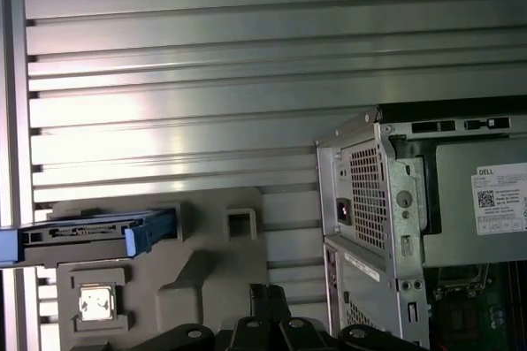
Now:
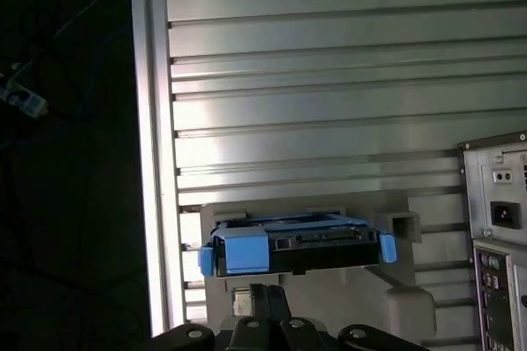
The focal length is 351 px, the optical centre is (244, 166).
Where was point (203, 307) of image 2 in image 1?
[55, 304]
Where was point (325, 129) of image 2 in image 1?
[181, 126]
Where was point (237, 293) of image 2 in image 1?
[83, 289]
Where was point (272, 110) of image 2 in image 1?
[128, 107]
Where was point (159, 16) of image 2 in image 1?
[17, 14]
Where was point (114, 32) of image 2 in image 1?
hidden
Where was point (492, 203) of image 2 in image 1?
[337, 200]
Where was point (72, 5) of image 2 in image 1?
hidden
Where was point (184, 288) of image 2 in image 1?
[38, 286]
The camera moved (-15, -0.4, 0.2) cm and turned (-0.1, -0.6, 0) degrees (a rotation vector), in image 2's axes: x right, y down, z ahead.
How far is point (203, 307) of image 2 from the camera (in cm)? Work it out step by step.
Match in image 1: (55, 304)
Lens distortion: small
With the camera's turn undone = (55, 304) rotated by (0.1, 0.6, 0) degrees = (60, 303)
Disparity in x = 60 - 203 = -143 px
Pixels from centre = 60 - 244 = -184 px
Depth = (focal length · move right - pixels from centre · move ahead) / disparity = (351 · (-15) - (-184) · 0.2) / (-143) = (-5265 - (-36.8)) / (-143) = -5228.2 / (-143) = 36.6 cm
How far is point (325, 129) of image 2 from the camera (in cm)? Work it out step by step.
Match in image 1: (181, 126)
Lens distortion: small
With the camera's turn undone = (181, 126) rotated by (0.1, 0.6, 0) degrees = (185, 125)
Disparity in x = 185 - 325 = -140 px
Pixels from centre = 185 - 244 = -59 px
Depth = (focal length · move right - pixels from centre · move ahead) / disparity = (351 · (-15) - (-59) · 0.2) / (-140) = (-5265 - (-11.8)) / (-140) = -5253.2 / (-140) = 37.5 cm
